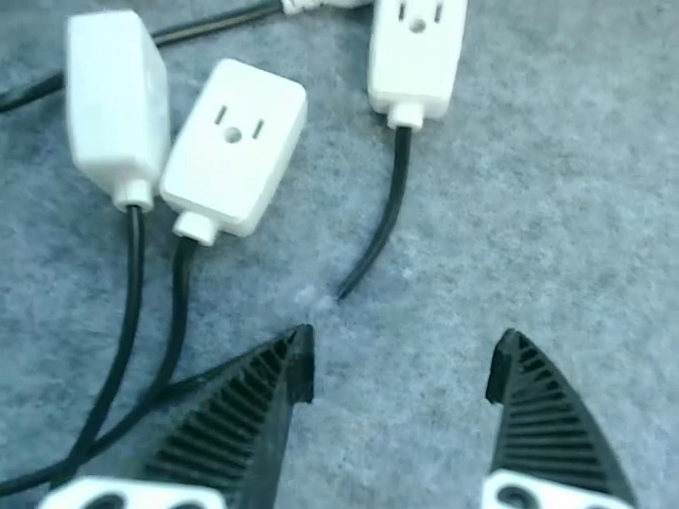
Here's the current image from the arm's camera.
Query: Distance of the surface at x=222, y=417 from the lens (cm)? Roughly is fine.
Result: around 9 cm
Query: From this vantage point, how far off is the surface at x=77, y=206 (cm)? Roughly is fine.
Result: around 17 cm
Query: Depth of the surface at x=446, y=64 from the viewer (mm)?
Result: around 187 mm
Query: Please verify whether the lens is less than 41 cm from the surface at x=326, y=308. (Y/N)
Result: Y
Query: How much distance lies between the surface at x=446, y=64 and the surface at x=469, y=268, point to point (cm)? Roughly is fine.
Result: around 8 cm
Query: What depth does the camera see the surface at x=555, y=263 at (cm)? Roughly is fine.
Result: around 19 cm
